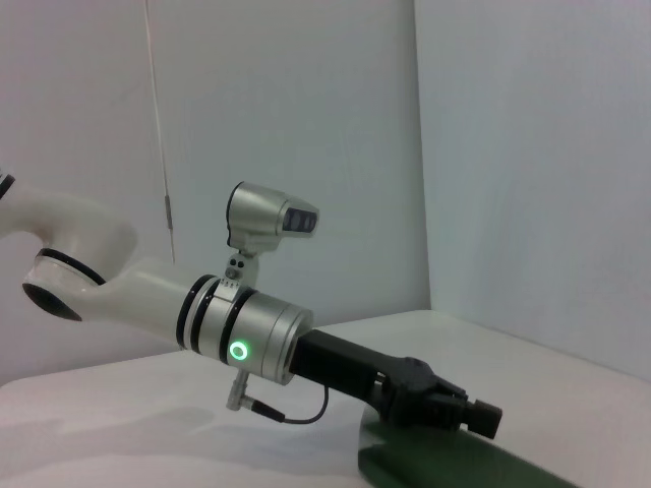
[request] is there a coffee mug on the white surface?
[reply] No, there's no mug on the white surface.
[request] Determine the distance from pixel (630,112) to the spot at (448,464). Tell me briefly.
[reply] Just about 0.37 m.
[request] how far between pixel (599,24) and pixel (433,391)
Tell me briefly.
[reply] Just about 0.40 m.
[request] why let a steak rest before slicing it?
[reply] Resting helps the meat hold on to its juices when it's cut.
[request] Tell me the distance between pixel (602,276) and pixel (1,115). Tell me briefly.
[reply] Estimated: 0.67 m.
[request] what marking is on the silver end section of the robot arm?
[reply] a glowing green ring
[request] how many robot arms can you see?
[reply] There is one robot arm in view.
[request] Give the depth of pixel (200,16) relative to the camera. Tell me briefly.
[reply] I'd say 0.77 m.
